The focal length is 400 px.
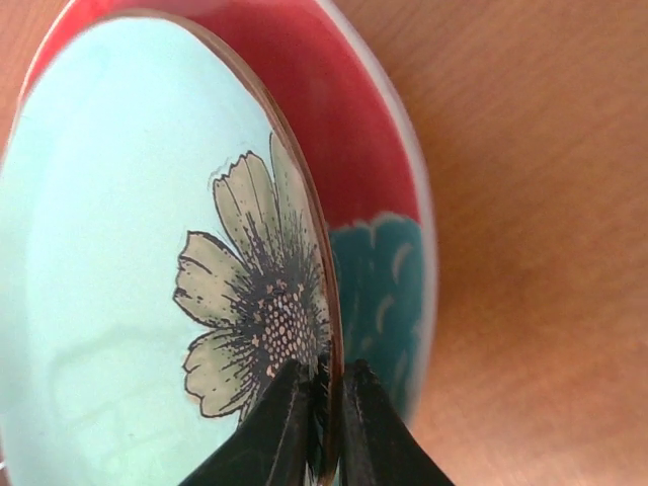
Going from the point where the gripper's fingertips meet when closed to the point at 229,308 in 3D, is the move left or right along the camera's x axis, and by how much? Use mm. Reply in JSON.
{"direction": "left", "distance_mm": 31}

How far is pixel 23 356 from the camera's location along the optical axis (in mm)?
177

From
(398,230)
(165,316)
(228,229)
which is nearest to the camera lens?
(398,230)

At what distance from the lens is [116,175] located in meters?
0.154

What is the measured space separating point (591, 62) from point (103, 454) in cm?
21.0

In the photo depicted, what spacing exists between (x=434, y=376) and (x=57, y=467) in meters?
0.159

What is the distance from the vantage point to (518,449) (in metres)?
0.104

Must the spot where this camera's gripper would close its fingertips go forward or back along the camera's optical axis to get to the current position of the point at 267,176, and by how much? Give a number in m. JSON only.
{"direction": "forward", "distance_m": 0.018}

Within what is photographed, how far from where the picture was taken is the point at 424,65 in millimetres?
112

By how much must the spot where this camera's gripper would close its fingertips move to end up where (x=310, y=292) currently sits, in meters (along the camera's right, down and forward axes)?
(-0.005, -0.019, 0.008)

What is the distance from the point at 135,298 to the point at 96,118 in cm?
7.2

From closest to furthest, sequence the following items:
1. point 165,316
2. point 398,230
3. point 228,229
point 398,230
point 228,229
point 165,316

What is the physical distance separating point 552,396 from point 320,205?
77 millimetres

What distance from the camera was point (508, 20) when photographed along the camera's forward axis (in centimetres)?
10.1

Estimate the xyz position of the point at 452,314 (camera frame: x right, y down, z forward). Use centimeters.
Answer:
(3.6, 2.1, 11.1)

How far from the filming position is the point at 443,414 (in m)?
0.114

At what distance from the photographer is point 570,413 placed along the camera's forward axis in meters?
0.098

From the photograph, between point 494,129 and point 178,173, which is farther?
point 178,173

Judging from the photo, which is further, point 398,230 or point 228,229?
point 228,229

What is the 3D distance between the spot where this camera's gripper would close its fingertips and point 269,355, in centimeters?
2.7

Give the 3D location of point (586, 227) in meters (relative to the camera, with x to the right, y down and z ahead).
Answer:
(0.063, -0.003, 0.094)

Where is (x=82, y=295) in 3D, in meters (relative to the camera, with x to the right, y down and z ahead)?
(-0.104, 0.023, 0.169)

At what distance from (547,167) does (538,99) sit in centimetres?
1.7

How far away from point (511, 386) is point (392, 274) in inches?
1.84

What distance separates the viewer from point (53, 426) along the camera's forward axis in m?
0.168

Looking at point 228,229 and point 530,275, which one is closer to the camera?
point 530,275

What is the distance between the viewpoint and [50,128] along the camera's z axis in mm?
166
